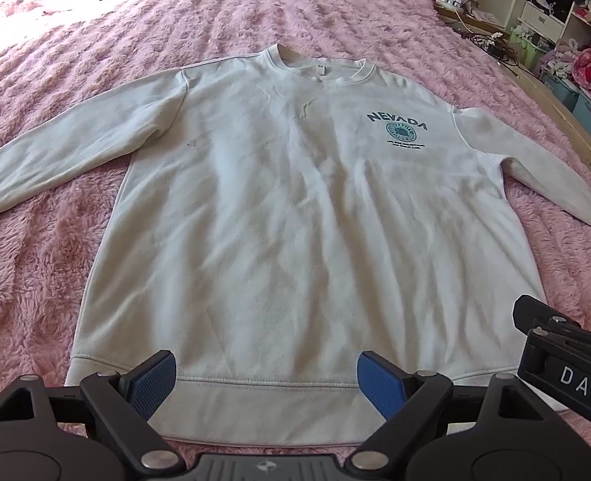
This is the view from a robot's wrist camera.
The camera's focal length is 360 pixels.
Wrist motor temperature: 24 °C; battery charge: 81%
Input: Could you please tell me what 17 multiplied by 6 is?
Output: 102
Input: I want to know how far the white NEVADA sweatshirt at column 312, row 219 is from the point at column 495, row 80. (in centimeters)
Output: About 76.7 centimeters.
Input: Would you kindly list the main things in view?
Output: Sweatshirt, fluffy pink blanket, black gripper, assorted items in the corner
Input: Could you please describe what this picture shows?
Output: A pale long-sleeved sweatshirt is spread out flat on a fluffy pink surface, with black gripper jaws with blue pads in the foreground.
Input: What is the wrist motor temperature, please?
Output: 24 °C
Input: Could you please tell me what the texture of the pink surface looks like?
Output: It looks fluffy and tufted, like plush fur.
